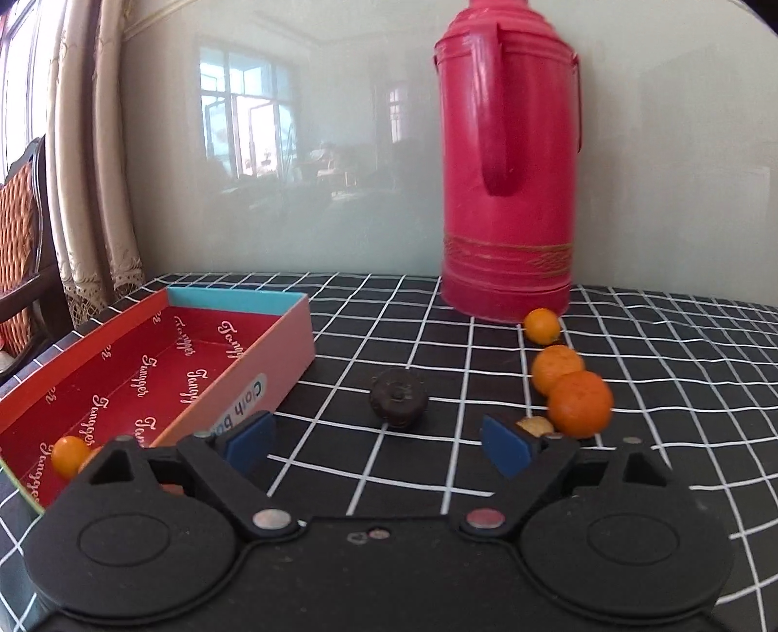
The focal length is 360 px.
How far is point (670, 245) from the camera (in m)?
0.369
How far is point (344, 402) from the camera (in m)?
0.245
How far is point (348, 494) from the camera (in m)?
0.175
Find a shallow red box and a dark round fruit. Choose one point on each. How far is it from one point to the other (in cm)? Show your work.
Shallow red box: pixel (161, 354), depth: about 30.5 cm
Dark round fruit: pixel (399, 404), depth: about 21.3 cm
Difference in the image plane: about 22.4 cm
Depth difference = 30.5 - 21.3 = 9.2 cm
Total distance = sqrt(difference in the image plane^2 + depth difference^2) = sqrt(22.4^2 + 9.2^2) = 24.2 cm
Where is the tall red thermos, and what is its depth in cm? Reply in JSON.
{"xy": [508, 170], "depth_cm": 26.5}
